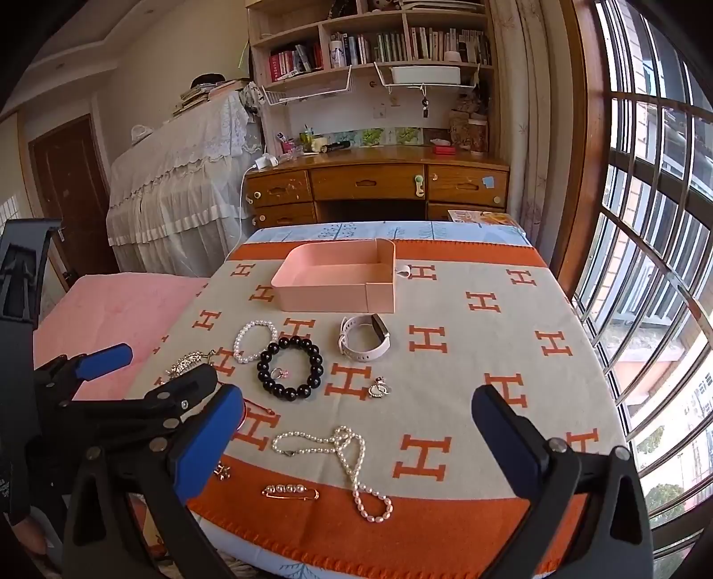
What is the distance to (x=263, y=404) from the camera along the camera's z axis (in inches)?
10.97

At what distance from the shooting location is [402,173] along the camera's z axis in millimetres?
983

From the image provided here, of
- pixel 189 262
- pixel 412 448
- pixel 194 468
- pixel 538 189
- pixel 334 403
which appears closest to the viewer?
pixel 194 468

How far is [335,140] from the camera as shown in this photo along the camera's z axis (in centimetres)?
140.4

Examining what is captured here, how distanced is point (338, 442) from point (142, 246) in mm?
1921

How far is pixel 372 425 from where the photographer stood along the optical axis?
0.248 meters

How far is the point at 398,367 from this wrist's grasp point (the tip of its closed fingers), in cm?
17.9

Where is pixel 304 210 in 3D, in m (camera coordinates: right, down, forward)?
(-0.245, -0.448, 1.195)

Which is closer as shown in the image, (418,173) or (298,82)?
(418,173)

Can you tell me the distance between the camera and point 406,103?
118.4 centimetres

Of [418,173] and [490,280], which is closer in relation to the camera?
[490,280]

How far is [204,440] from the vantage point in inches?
2.94

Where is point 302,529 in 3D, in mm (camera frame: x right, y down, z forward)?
(-47, 189, 171)

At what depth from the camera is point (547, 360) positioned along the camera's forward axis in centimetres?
27.0

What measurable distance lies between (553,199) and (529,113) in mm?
341

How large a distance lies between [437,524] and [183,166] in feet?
5.626

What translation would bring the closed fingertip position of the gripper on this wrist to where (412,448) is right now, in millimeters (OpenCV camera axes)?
(50, 94, 94)

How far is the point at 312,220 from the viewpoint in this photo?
1226 millimetres

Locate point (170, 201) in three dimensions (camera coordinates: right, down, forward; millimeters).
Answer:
(-1061, -600, 1200)

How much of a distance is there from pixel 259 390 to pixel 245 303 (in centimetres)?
18.5

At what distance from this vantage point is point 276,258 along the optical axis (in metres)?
0.535

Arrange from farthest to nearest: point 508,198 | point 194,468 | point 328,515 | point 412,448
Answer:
point 508,198 > point 412,448 > point 328,515 > point 194,468

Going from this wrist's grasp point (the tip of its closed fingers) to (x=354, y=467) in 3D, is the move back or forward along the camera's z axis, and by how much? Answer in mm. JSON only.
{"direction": "forward", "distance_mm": 87}

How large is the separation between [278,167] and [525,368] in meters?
1.231

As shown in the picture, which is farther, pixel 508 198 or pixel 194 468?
pixel 508 198

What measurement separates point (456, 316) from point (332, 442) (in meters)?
0.226

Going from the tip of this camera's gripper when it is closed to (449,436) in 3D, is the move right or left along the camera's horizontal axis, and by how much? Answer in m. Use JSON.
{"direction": "right", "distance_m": 0.086}
